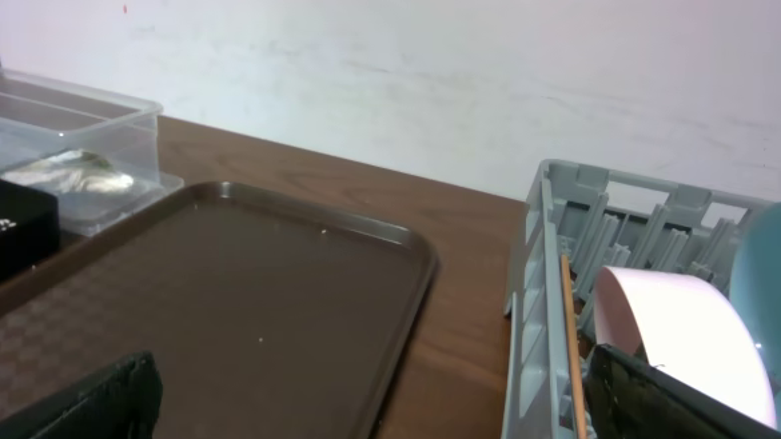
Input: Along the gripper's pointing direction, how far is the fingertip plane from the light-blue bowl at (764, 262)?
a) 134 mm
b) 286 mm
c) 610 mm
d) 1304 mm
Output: a)
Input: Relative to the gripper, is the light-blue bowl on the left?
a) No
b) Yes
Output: a)
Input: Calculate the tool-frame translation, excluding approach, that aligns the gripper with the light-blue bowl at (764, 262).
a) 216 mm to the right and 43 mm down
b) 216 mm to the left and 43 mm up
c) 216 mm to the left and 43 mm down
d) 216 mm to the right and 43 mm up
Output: a)
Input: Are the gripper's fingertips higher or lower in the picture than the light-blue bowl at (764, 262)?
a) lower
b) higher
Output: a)
